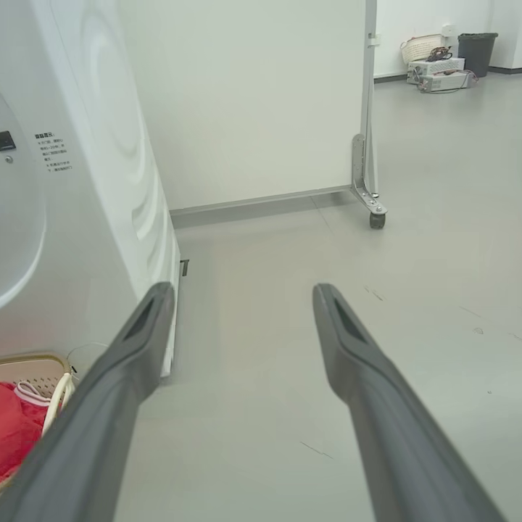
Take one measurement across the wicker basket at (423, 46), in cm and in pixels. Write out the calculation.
True size: about 34.8 cm
Edge pixels: (402, 53), (442, 41)
Size in the image = sqrt((442 - 402)^2 + (53 - 41)^2) = 42 px
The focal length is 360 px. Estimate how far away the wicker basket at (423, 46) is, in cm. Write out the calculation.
Depth = focal length * true size / size in the image = 360 * 34.8 / 42 = 298.3 cm
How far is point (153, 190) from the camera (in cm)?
82.4
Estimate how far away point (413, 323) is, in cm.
72.4
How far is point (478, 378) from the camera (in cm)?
60.0
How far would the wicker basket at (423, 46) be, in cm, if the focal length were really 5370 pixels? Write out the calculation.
Depth = focal length * true size / size in the image = 5370 * 34.8 / 42 = 4449.4 cm
